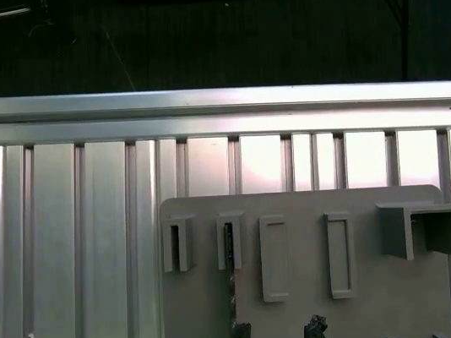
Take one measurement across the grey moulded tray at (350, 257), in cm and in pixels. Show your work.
Physical span ≈ 20.9 cm
Edge pixels: (162, 301), (449, 286)
Span in pixels = √((449 − 162)² + (301 − 286)²) = 287 px
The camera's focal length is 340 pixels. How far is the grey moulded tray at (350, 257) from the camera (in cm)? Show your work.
Depth = focal length × physical span / span in pixels = 340 × 20.9 / 287 = 24.8 cm
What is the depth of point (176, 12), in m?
1.094
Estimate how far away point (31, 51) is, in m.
1.095
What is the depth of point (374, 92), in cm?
25.3
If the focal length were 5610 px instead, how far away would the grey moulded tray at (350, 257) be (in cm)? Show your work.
Depth = focal length × physical span / span in pixels = 5610 × 20.9 / 287 = 408.5 cm
